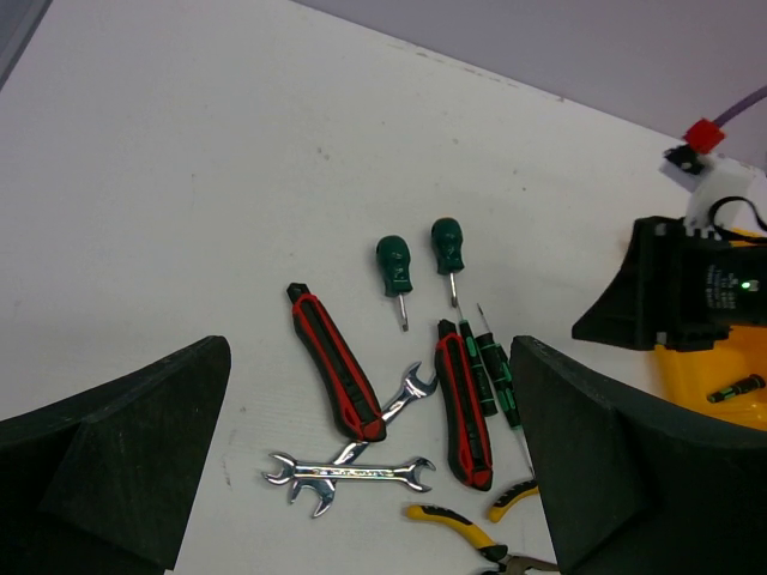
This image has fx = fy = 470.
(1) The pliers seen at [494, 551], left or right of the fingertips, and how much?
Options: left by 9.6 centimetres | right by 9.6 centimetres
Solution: right by 9.6 centimetres
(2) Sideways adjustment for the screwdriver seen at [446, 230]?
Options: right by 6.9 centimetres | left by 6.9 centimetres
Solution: right by 6.9 centimetres
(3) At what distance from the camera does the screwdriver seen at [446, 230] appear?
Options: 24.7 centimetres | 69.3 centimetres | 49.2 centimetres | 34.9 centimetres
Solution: 49.2 centimetres
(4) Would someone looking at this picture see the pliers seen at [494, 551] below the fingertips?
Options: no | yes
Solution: yes
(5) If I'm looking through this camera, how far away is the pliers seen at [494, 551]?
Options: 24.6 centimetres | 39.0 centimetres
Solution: 39.0 centimetres
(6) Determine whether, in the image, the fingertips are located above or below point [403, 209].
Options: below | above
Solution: below
